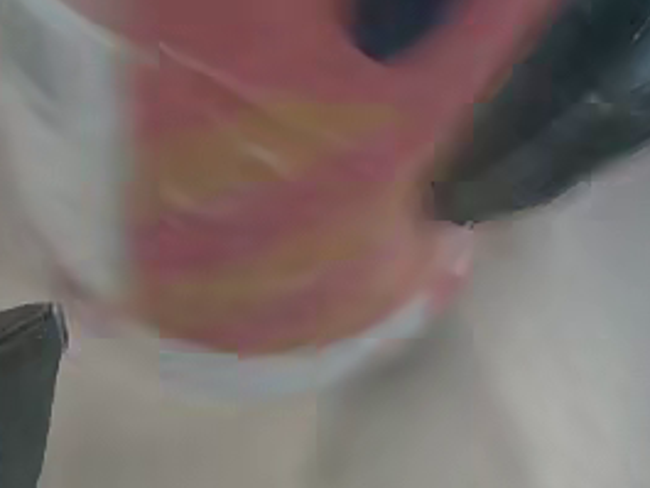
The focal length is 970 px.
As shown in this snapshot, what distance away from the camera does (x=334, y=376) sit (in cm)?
14.9

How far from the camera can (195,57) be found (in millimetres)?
84

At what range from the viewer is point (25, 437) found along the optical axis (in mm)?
87

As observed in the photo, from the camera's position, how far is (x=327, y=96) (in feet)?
0.28

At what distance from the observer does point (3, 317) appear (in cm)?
8.9

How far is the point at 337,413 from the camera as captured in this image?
14.5cm

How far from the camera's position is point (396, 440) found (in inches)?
5.69

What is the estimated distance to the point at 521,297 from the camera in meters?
0.18

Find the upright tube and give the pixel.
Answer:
[320, 30]
